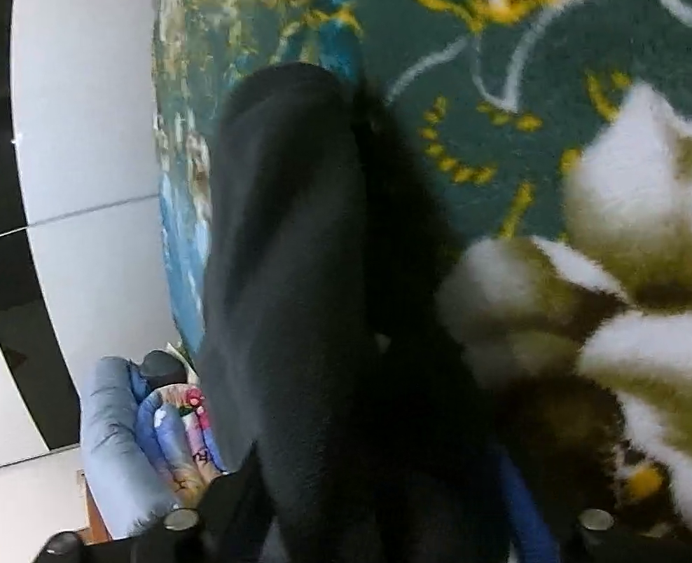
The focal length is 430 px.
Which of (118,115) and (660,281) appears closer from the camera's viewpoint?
(660,281)

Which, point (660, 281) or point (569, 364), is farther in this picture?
point (569, 364)

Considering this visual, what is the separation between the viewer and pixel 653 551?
0.06 meters

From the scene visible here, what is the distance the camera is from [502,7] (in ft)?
0.29

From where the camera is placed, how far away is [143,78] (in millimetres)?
1348

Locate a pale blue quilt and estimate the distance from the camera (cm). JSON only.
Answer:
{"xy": [117, 445], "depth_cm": 96.8}

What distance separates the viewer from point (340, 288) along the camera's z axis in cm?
11.6

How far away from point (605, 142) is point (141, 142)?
5.505 ft

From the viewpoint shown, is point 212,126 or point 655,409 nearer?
point 655,409

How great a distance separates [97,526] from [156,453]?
64.1 centimetres

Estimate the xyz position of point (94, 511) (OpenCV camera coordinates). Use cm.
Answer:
(-100.3, 85.0, 128.4)

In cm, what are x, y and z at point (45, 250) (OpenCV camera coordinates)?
(-117.4, -14.7, 137.7)

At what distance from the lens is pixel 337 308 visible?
0.11m

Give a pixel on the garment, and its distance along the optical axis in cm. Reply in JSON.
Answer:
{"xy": [320, 284], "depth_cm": 11.5}

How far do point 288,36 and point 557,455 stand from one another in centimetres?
23.0

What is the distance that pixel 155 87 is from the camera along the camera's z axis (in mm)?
1003

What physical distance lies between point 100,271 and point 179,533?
68.66 inches

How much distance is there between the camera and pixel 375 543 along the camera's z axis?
0.310ft

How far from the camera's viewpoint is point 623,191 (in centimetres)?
7.4
